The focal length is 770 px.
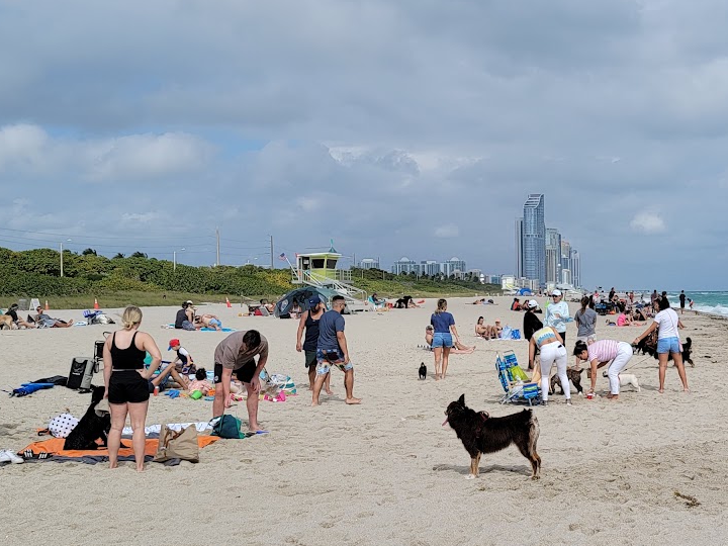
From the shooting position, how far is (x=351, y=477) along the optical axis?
723 centimetres

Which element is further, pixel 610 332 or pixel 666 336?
pixel 610 332

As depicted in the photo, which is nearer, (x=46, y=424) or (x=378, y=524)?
(x=378, y=524)

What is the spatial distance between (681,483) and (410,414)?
15.7 feet

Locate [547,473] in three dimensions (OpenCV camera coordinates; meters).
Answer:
(1.73, 1.91, 7.05)

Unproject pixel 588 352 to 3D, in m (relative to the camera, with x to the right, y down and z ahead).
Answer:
(3.62, 1.29, 11.97)

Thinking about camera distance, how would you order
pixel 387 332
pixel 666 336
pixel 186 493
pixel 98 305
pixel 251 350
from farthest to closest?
pixel 98 305 > pixel 387 332 > pixel 666 336 > pixel 251 350 > pixel 186 493

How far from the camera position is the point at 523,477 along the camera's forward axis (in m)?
6.95

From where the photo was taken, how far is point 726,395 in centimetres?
1145

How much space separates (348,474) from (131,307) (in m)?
2.63

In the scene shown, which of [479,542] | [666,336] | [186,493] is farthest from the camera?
[666,336]

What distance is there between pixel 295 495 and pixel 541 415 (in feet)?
15.0

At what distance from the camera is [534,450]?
6689 mm

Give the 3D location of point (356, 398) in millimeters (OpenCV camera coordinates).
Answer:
(-59, 1907, 11831)

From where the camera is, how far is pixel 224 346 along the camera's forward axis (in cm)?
961

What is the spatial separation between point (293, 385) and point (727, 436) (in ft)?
23.6

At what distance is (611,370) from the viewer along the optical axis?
11375mm

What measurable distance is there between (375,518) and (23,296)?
40012 mm

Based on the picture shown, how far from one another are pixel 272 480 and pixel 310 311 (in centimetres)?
503

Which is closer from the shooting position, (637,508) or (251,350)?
(637,508)

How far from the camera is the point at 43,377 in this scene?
1546 cm

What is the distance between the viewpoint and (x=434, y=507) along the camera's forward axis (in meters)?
6.16

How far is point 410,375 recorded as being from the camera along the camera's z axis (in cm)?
1520
